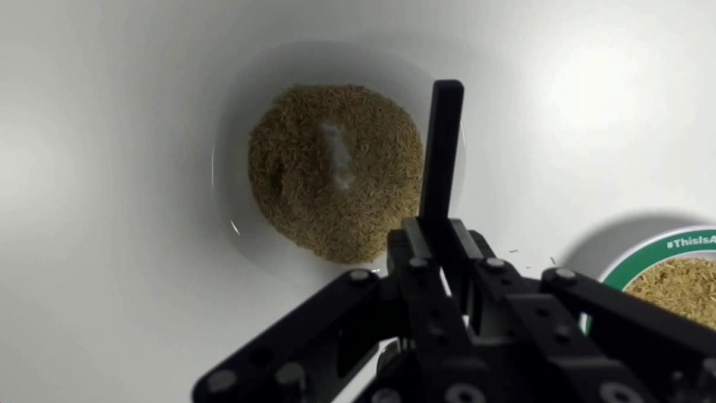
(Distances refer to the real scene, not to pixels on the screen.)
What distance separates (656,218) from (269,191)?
1.102ft

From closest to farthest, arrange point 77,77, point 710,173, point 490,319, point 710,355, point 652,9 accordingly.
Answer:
point 710,355, point 490,319, point 652,9, point 710,173, point 77,77

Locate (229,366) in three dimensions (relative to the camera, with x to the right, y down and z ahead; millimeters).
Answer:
(-26, 34, 88)

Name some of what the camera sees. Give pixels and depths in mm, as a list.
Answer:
- spoon (442,150): 160 mm

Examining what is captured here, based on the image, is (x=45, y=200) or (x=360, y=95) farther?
(x=45, y=200)

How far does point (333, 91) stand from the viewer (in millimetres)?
368

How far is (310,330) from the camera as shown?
0.323ft

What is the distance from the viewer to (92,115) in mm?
419

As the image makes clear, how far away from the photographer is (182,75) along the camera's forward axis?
1.296ft

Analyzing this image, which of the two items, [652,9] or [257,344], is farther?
[652,9]

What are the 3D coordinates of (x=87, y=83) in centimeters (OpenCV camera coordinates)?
(-25.6, -11.2, 41.1)

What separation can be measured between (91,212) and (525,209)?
1.396ft

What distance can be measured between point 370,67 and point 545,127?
15.5cm

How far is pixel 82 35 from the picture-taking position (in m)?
0.400

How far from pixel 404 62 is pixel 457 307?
297 mm

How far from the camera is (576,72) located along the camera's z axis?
34.4 cm

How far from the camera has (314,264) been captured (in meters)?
0.397

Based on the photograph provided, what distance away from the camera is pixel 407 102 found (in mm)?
362
